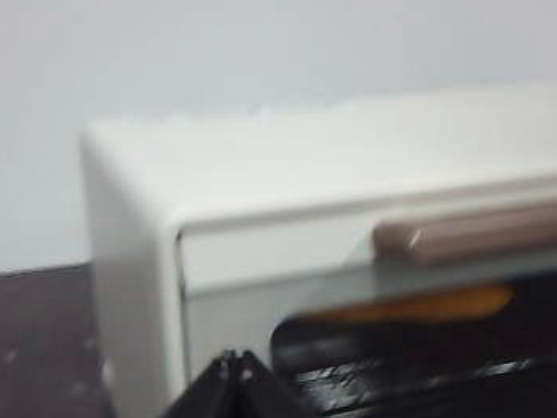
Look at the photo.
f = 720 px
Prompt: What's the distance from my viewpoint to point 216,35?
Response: Maybe 28.7 inches.

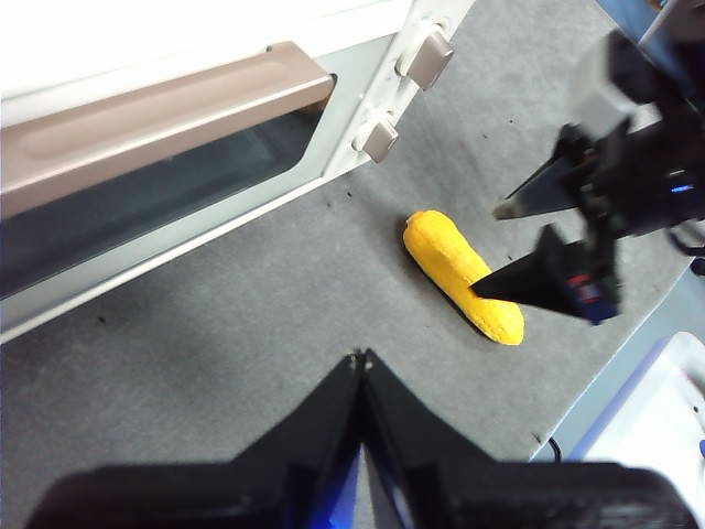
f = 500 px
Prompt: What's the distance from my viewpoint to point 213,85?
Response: Maybe 7.3 inches.

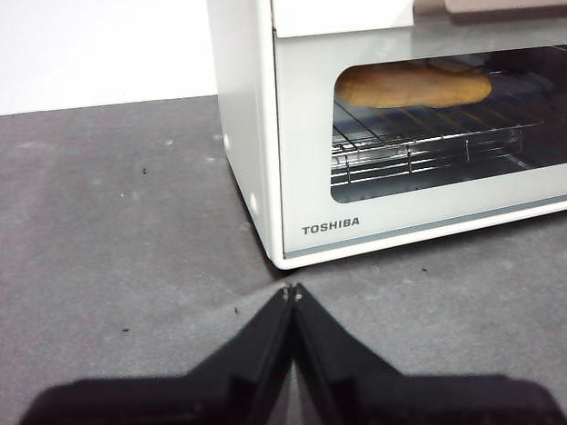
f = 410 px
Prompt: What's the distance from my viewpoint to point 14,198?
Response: Maybe 16.8 inches.

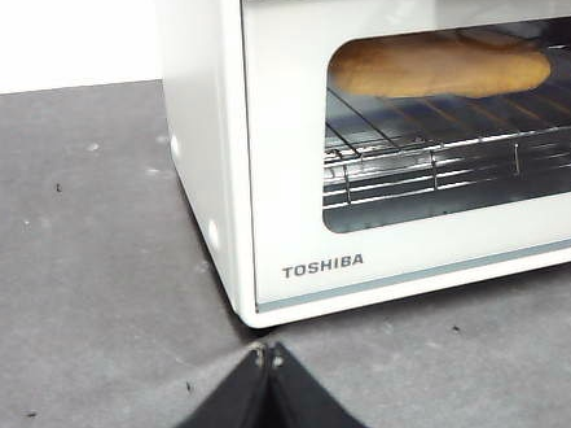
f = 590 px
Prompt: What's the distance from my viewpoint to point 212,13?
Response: Maybe 8.4 inches.

